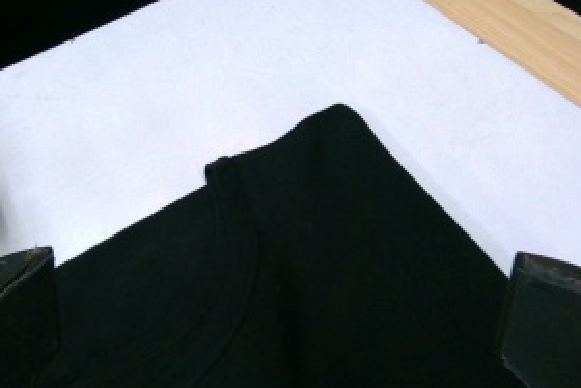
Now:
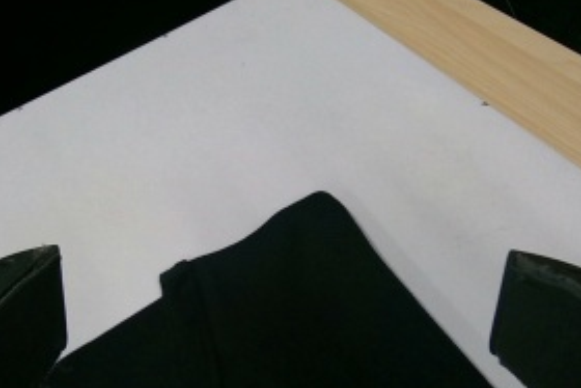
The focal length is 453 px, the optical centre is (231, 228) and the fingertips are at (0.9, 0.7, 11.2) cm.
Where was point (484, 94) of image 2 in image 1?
[481, 38]
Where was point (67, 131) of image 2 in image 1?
[117, 59]
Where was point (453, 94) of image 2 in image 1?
[454, 33]
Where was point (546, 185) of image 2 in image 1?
[528, 104]
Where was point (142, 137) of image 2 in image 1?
[184, 64]
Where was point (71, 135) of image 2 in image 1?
[121, 62]
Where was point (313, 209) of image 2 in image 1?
[334, 117]
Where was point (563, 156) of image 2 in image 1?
[543, 82]
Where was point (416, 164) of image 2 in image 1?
[420, 86]
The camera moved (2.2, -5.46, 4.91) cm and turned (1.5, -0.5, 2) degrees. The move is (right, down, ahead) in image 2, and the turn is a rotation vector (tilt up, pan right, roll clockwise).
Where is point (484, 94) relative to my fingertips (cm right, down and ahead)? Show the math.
In image 1: (481, 38)
Lens distortion: small
Corrected for the turn = (481, 38) rotated by (-1.5, 0.5, -2) degrees = (477, 42)
Shift in y = 42 - 94 = -52 px
Pixels from centre = 42 - 228 = -186 px
Depth = (focal length · move down - pixels from centre · move ahead) / shift = (453 · (-5.46) - (-186) · 4.91) / (-52) = (-2473.38 - (-913.26)) / (-52) = -1560.12 / (-52) = 30.0 cm
Right of the camera ≈ 16.9 cm
Down from the camera ≈ -9.0 cm
From the fingertips = (right, down, depth) - fingertips = (16.9, -9.0, 30.0) - (0.9, 0.7, 11.2) = (16.0, -9.7, 18.8) cm
If I closed now, would that point be between the fingertips? no
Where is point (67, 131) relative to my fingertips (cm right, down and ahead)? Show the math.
In image 1: (117, 59)
Lens distortion: small
Corrected for the turn = (117, 59) rotated by (-1.5, 0.5, -2) degrees = (117, 77)
Shift in y = 77 - 131 = -54 px
Pixels from centre = 77 - 228 = -151 px
Depth = (focal length · move down - pixels from centre · move ahead) / shift = (453 · (-5.46) - (-151) · 4.91) / (-54) = (-2473.38 - (-741.41)) / (-54) = -1731.97 / (-54) = 32.1 cm
Right of the camera = (x - centre x) · depth / focal length = (67 - 231) · 32.1 / 453 = -11.6 cm
Down from the camera = (y - centre y) · depth / focal length = (131 - 228) · 32.1 / 453 = -6.9 cm
From the fingertips = (right, down, depth) - fingertips = (-11.6, -6.9, 32.1) - (0.9, 0.7, 11.2) = (-12.5, -7.6, 20.9) cm
If I closed now, would that point be between the fingertips? no
